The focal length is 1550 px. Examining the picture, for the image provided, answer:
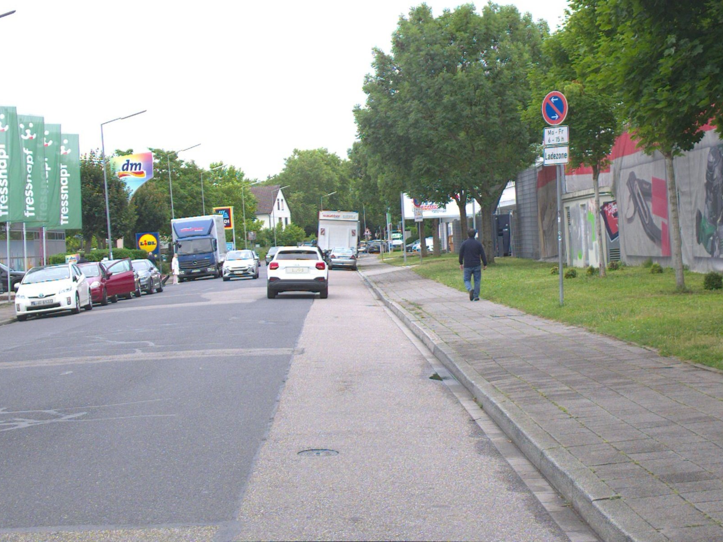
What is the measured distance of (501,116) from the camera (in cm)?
6111

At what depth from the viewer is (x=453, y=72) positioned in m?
58.1

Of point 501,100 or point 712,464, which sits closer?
point 712,464

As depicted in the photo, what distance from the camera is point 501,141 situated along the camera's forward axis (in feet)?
190

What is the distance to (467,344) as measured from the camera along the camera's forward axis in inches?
826

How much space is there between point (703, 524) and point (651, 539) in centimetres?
44

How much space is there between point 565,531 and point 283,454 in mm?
3282

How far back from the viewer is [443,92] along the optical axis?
5808cm

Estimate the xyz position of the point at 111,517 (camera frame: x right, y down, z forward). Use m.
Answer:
(-1.40, 1.37, 8.69)

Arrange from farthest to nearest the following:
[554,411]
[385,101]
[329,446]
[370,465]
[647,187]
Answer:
[385,101] > [647,187] > [554,411] > [329,446] > [370,465]

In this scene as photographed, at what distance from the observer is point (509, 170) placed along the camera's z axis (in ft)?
231

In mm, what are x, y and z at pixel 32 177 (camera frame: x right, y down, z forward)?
(-11176, -3143, 52470)

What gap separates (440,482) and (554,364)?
284 inches

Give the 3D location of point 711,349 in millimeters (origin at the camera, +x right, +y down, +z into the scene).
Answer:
(3656, 819, 16203)

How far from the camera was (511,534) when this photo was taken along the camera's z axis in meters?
8.18

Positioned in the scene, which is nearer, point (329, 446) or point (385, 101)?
point (329, 446)

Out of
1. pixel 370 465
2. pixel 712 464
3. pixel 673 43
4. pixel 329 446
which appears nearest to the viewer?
pixel 712 464

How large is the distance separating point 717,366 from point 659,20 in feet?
13.3

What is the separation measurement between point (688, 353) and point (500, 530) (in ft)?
28.1

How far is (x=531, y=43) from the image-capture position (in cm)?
5867

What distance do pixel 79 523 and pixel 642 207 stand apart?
127ft

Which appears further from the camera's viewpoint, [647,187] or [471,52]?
[471,52]

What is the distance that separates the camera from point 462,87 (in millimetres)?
57680
